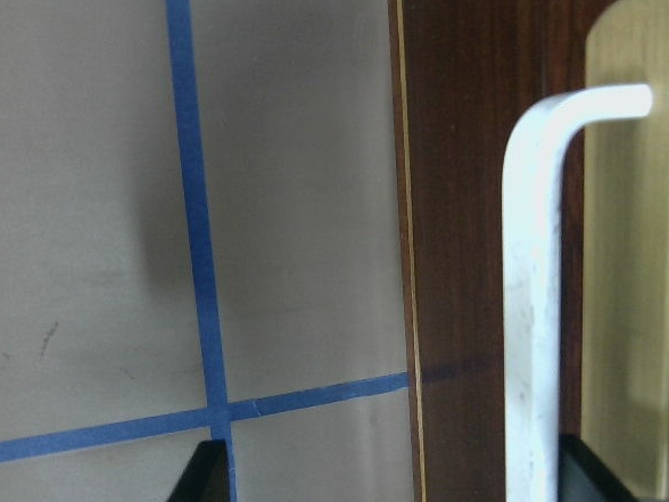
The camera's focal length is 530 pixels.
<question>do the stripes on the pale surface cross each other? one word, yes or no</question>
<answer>Yes</answer>
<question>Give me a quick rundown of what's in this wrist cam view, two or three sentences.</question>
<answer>The left side is a plain greyish surface with blue lines crossing it and a few small dark scuffs. To the right is a dark brown wood-look panel with a pale edge, then a yellowish-beige panel, with a white bar bent at the top in front of them. Dark gripper tips poke in along the bottom edge.</answer>
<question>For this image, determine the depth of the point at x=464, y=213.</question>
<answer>Estimated at 8.6 inches.</answer>
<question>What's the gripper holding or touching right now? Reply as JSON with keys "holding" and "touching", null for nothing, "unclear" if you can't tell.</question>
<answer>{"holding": null, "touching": "unclear"}</answer>
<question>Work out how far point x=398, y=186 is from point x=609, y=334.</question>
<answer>5.9 inches</answer>
